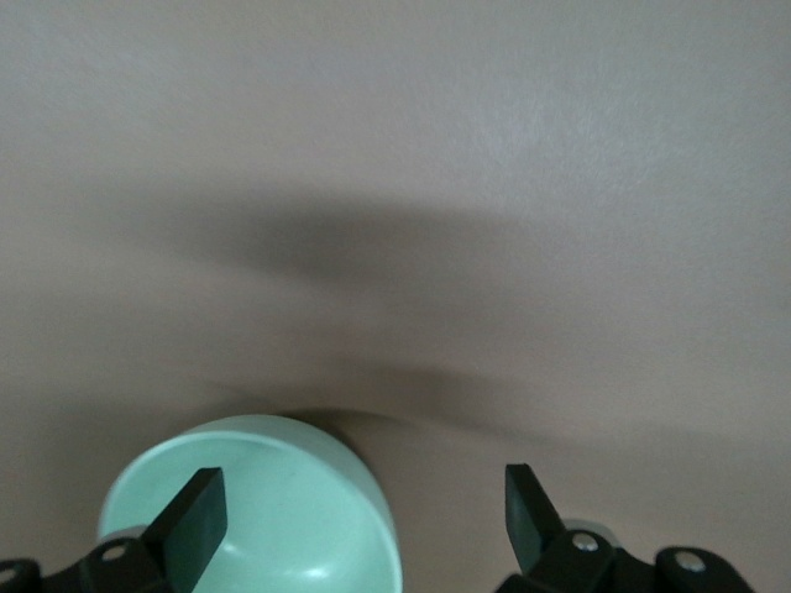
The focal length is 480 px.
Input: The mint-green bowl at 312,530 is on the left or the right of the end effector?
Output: Easy: left.
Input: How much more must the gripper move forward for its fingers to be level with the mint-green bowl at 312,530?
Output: 7.7cm forward.
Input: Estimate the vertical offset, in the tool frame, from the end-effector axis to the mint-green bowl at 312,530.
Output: Go 7.1cm down.
